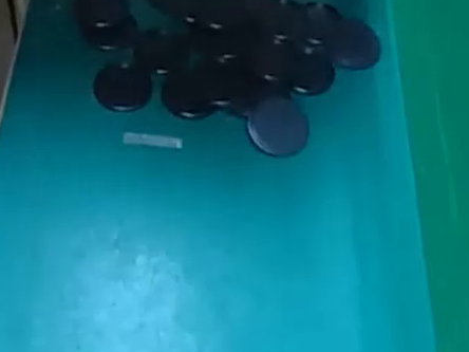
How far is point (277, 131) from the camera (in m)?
0.62
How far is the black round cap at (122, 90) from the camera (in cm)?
65.9
